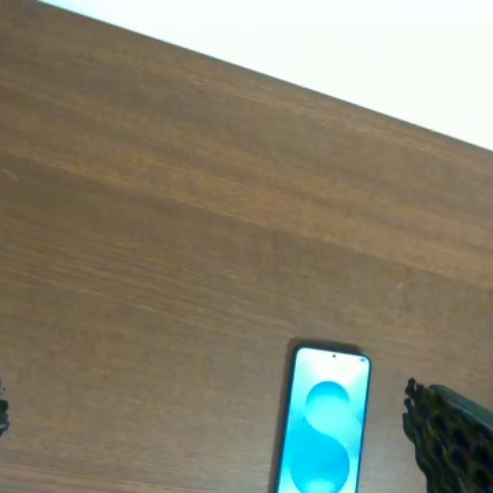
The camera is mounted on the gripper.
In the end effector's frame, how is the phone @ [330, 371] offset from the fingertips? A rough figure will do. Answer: 11 cm right; 21 cm down; 25 cm forward.
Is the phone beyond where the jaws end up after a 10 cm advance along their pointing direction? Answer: Yes.
